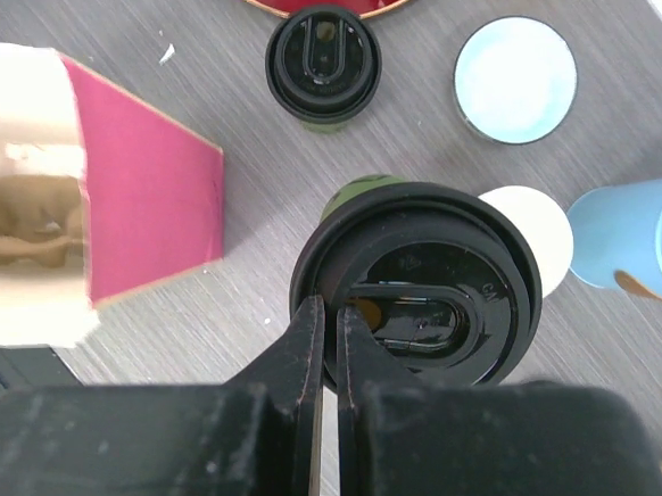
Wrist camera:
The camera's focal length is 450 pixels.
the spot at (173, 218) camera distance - 31.1 centimeters
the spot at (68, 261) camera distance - 40.5 centimeters
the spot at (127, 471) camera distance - 3.1 centimeters
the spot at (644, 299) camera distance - 46.0 centimeters
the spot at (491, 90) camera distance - 42.9 centimeters
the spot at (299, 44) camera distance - 32.9 centimeters
